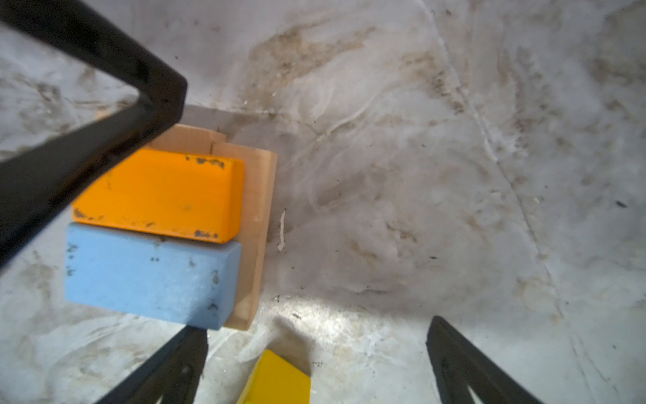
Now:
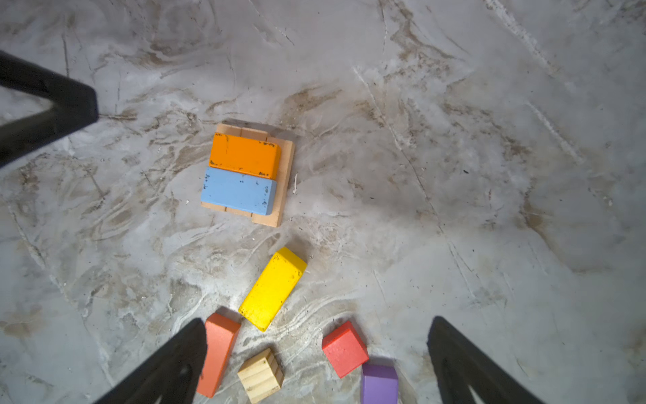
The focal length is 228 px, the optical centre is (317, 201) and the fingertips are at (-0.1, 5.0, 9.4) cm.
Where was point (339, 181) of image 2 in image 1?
[370, 227]
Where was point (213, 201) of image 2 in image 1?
[95, 302]
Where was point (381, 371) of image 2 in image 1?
out of view
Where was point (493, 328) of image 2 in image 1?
out of view
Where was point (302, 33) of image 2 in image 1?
out of view
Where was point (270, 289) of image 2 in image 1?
out of view
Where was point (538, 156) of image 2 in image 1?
out of view
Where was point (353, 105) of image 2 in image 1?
[399, 64]
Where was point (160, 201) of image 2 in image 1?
[16, 270]
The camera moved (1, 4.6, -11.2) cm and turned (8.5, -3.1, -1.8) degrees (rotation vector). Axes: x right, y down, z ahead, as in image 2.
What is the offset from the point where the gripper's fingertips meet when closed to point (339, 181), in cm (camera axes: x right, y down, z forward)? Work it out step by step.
In image 1: (370, 227)
Lens distortion: small
Corrected for the turn = (370, 227) rotated by (-8.5, 3.1, 1.8) degrees = (384, 265)
Disparity in y = 265 - 181 = 84 px
Pixels from centre = 265 - 201 = 64 px
Depth = (focal length * move down - pixels from centre * move ahead) / disparity = (228 * 4.6 - 64 * (-11.2)) / 84 = (1048.8 - (-716.8)) / 84 = 1765.6 / 84 = 21.0 cm
Right of the camera ≈ 2.0 cm
Down from the camera ≈ -1.7 cm
Offset = (right, down, depth) - fingertips = (2.0, -1.7, 21.0) - (-0.1, 5.0, 9.4) = (2.1, -6.7, 11.6) cm
Would closing now pinch that exact spot? no
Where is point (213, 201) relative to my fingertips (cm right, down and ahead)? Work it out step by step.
In image 1: (95, 302)
Lens distortion: small
Corrected for the turn = (95, 302) rotated by (-8.5, 3.1, 1.8) degrees = (99, 332)
Disparity in y = 332 - 201 = 131 px
Pixels from centre = 332 - 201 = 131 px
Depth = (focal length * move down - pixels from centre * move ahead) / disparity = (228 * 4.6 - 131 * (-11.2)) / 131 = (1048.8 - (-1467.2)) / 131 = 2516 / 131 = 19.2 cm
Right of the camera = (x - centre x) * depth / focal length = (213 - 317) * 19.2 / 228 = -8.8 cm
Down from the camera = (y - centre y) * depth / focal length = (201 - 201) * 19.2 / 228 = 0.0 cm
Offset = (right, down, depth) - fingertips = (-8.8, 0.0, 19.2) - (-0.1, 5.0, 9.4) = (-8.7, -5.0, 9.8) cm
Would closing now pinch that exact spot? no
